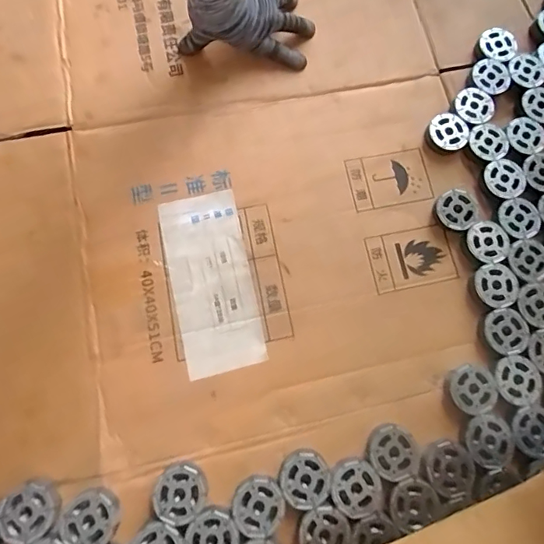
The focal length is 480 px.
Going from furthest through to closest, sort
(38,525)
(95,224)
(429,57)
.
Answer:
(429,57) > (95,224) > (38,525)

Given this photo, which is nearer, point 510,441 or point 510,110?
point 510,441

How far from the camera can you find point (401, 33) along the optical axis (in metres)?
0.647

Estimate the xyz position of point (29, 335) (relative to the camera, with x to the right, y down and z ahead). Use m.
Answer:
(-0.266, 0.065, 0.558)

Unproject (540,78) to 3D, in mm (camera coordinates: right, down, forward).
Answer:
(373, -268, 625)

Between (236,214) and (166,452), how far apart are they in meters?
0.271

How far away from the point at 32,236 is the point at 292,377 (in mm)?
341

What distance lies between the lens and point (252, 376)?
569mm

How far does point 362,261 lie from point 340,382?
0.144 m

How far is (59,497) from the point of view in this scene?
528mm

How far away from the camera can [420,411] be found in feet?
1.832

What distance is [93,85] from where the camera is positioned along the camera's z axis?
2.003 ft

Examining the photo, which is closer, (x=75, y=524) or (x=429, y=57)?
(x=75, y=524)

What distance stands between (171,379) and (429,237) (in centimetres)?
35.0

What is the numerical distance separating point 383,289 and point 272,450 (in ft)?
0.716

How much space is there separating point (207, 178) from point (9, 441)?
352 mm

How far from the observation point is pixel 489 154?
60.2 cm

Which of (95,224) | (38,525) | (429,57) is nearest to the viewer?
(38,525)

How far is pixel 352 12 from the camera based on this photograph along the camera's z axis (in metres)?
0.681

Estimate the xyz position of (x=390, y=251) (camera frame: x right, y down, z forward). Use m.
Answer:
(0.147, -0.028, 0.598)

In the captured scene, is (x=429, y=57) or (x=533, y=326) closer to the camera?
(x=533, y=326)

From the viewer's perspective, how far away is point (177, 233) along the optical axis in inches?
23.01

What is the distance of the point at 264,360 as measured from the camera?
22.50 inches
